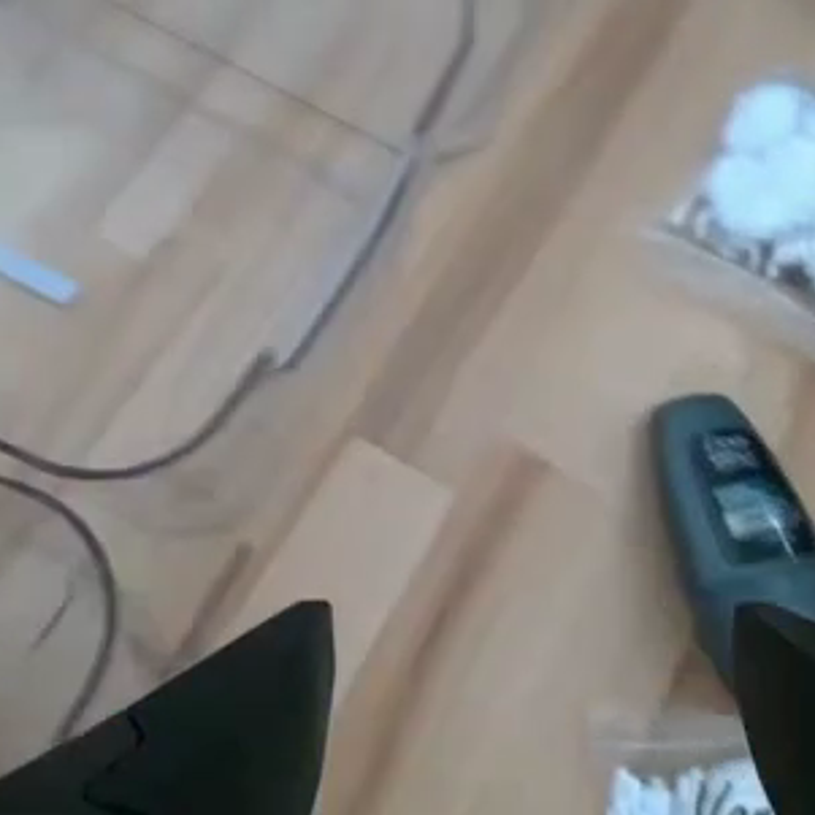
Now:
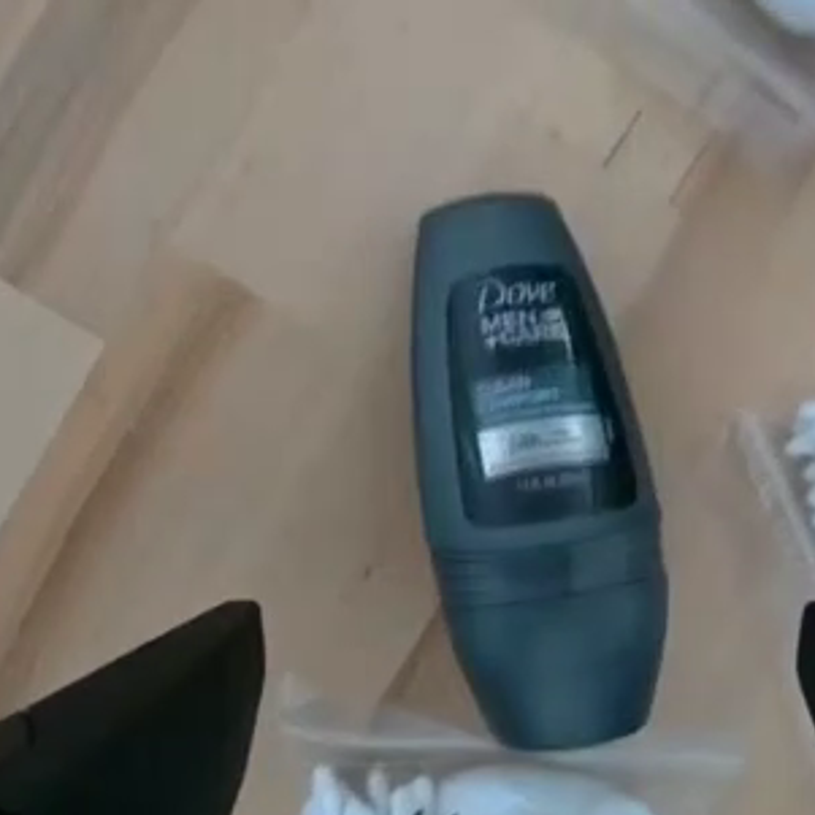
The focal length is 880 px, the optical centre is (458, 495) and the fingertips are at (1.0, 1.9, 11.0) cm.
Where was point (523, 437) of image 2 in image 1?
[749, 515]
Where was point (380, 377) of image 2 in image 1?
[629, 509]
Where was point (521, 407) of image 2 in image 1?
[743, 500]
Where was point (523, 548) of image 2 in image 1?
[760, 577]
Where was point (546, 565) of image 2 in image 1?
[774, 588]
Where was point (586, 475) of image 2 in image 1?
[789, 535]
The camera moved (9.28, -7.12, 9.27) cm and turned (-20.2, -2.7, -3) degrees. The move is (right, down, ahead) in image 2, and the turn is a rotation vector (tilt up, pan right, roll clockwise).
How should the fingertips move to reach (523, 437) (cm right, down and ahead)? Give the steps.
In image 1: (749, 515)
Lens distortion: small
Without the rotation = (749, 515) rotated by (20.2, 2.7, 3) degrees = (820, 209)
Shift in x = 820 - 523 = 297 px
Pixels from centre = 820 - 458 = 362 px
Depth = (focal length * move right - pixels from centre * move ahead) / shift = (880 * 9.28 - 362 * 9.27) / 297 = (8166.4 - 3355.74) / 297 = 4810.66 / 297 = 16.2 cm
Right of the camera = (x - centre x) * depth / focal length = (523 - 458) * 16.2 / 880 = 1.2 cm
Down from the camera = (y - centre y) * depth / focal length = (437 - 495) * 16.2 / 880 = -1.1 cm
From the fingertips = (right, down, depth) - fingertips = (1.2, -1.1, 16.2) - (1.0, 1.9, 11.0) = (0.2, -3.0, 5.2) cm
Is that point where the fingertips would close? no
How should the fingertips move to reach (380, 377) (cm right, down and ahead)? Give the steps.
In image 1: (629, 509)
Lens distortion: small
Without the rotation = (629, 509) rotated by (20.2, 2.7, 3) degrees = (692, 197)
Shift in x = 692 - 380 = 312 px
Pixels from centre = 692 - 458 = 234 px
Depth = (focal length * move right - pixels from centre * move ahead) / shift = (880 * 9.28 - 234 * 9.27) / 312 = (8166.4 - 2169.18) / 312 = 5997.22 / 312 = 19.2 cm
Right of the camera = (x - centre x) * depth / focal length = (380 - 458) * 19.2 / 880 = -1.7 cm
Down from the camera = (y - centre y) * depth / focal length = (377 - 495) * 19.2 / 880 = -2.6 cm
From the fingertips = (right, down, depth) - fingertips = (-1.7, -2.6, 19.2) - (1.0, 1.9, 11.0) = (-2.7, -4.5, 8.2) cm
Is that point where the fingertips would close? no
